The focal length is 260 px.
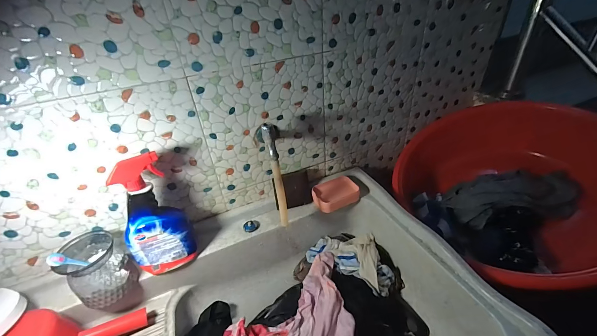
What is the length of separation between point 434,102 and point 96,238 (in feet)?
3.21

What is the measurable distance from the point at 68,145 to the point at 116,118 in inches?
3.80

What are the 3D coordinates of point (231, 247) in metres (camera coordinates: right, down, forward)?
(-0.168, 0.198, 0.665)

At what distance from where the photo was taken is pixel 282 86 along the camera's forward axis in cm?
60.4

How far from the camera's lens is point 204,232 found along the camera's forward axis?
684mm

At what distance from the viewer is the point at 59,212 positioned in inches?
21.28

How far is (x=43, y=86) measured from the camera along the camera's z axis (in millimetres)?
434

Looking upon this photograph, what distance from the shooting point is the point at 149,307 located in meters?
0.61

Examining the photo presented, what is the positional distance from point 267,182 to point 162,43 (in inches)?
15.64

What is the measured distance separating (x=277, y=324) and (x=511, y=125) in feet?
2.85

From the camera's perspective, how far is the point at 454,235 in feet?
2.29

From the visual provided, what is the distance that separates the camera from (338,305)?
1.991ft

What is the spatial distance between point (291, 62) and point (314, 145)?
23.3 cm

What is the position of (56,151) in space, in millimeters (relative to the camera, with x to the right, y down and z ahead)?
(-441, -30, 486)

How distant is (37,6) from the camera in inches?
15.04

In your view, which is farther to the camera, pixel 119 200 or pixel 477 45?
pixel 477 45

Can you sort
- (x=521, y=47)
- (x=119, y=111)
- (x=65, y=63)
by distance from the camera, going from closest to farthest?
(x=65, y=63)
(x=119, y=111)
(x=521, y=47)

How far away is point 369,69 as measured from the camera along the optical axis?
0.68 metres

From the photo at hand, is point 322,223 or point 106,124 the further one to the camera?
point 322,223

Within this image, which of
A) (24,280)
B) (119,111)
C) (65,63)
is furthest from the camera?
(24,280)

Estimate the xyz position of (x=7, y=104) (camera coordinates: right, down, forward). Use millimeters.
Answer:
(-468, -102, 428)

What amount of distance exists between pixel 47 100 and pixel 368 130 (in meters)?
0.71

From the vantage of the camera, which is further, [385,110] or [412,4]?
[385,110]
